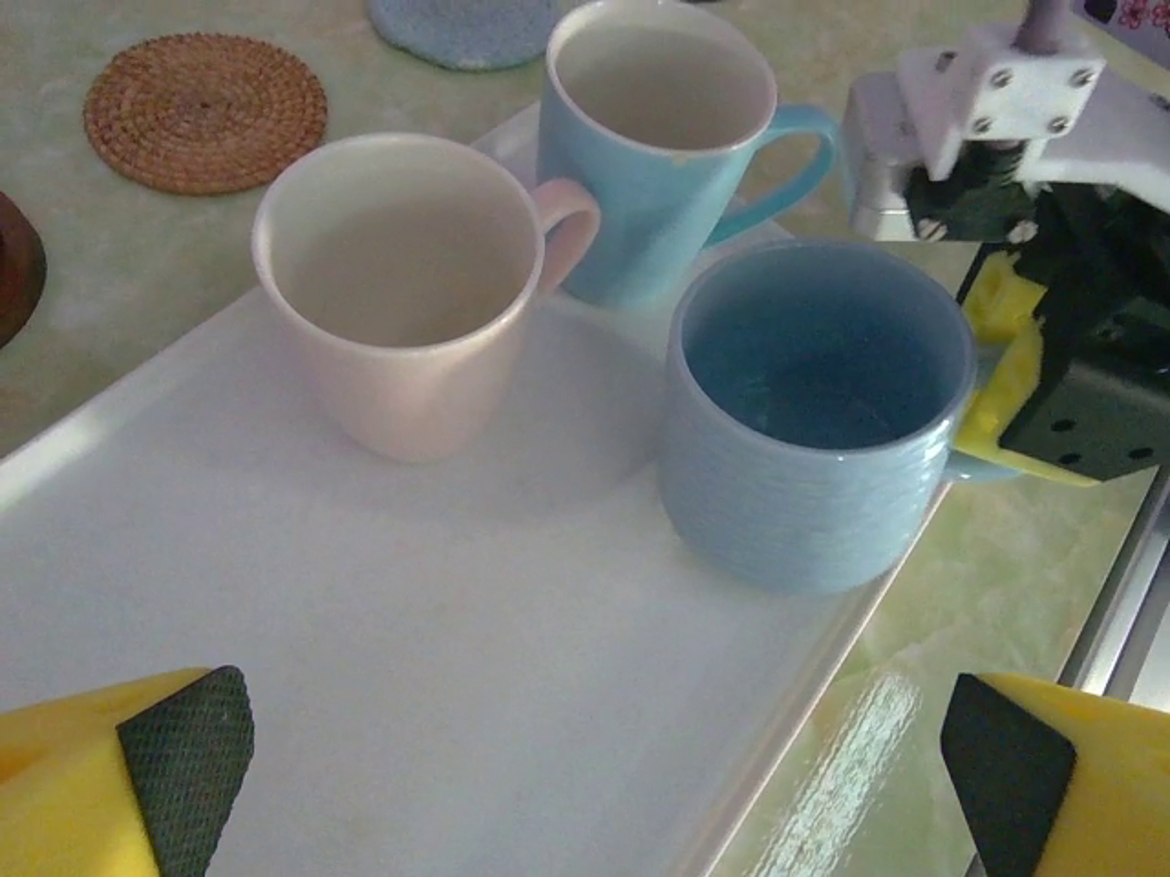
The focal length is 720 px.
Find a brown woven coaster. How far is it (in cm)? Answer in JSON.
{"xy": [205, 110], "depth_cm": 34.3}
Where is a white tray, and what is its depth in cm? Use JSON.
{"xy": [366, 676], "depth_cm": 24.6}
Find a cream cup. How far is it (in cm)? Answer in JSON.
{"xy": [406, 284], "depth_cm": 26.8}
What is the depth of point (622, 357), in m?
0.320
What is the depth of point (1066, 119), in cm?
15.5
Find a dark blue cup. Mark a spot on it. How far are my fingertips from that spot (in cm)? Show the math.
Where the fingertips would meet: pixel (593, 662), depth ≈ 9.5 cm
Dark blue cup: pixel (818, 417), depth ≈ 30.1 cm
Forward = object depth - fingertip depth = 30.1 - 9.5 = 20.6 cm
Right of the fingertips ≈ 9.7 cm
Down from the fingertips ≈ -3.8 cm
Distance = √(forward² + right² + down²) = √(20.6² + 9.7² + (-3.8)²) = 23.1 cm
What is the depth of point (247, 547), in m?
0.258
